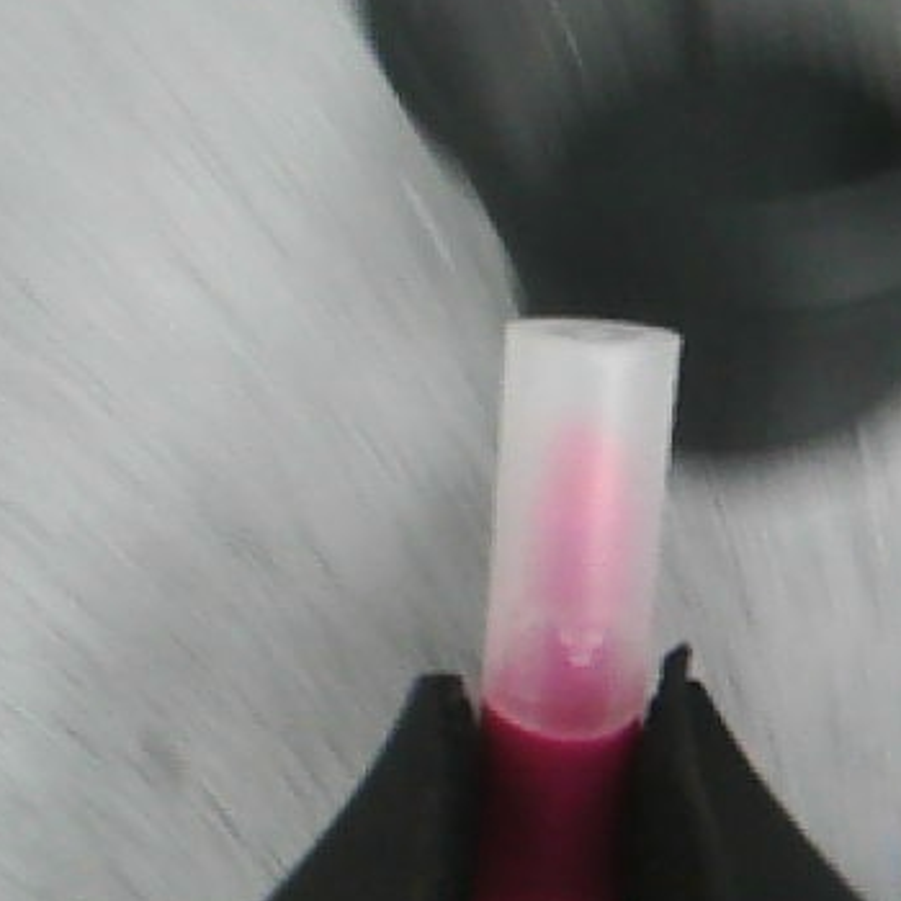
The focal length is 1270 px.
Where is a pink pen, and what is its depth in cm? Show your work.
Pixel: (588, 384)
Edges: (481, 697), (641, 709)
Span in the image = √((641 − 481)² + (709 − 697)²) = 160 px
Real span ≈ 1.3 cm
Depth = focal length × real span / span in the image = 1270 × 1.3 / 160 = 10.3 cm
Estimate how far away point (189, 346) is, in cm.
23.9
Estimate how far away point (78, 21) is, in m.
0.26
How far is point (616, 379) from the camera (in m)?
0.11
